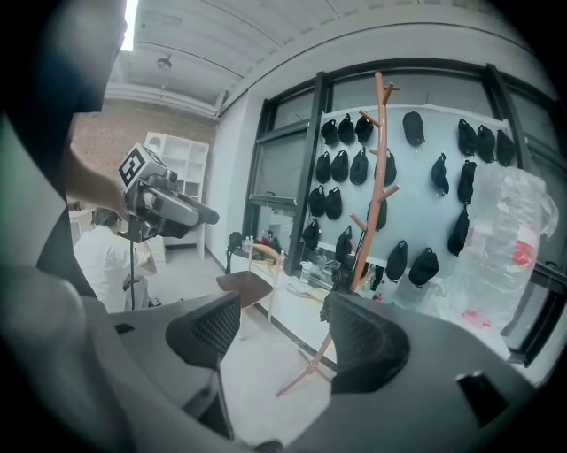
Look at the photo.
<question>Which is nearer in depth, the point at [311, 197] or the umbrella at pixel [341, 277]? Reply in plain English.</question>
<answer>Going with the umbrella at pixel [341, 277].</answer>
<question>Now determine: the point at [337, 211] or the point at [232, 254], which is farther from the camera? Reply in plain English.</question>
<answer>It's the point at [232, 254].</answer>
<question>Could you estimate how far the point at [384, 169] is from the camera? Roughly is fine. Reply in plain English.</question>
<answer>38 cm or so.</answer>
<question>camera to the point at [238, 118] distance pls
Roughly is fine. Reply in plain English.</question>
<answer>Estimated at 153 cm.</answer>
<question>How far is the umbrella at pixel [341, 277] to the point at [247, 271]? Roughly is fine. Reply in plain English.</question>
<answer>About 98 cm apart.</answer>
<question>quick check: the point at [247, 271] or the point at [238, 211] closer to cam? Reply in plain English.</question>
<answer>Looks like the point at [247, 271].</answer>
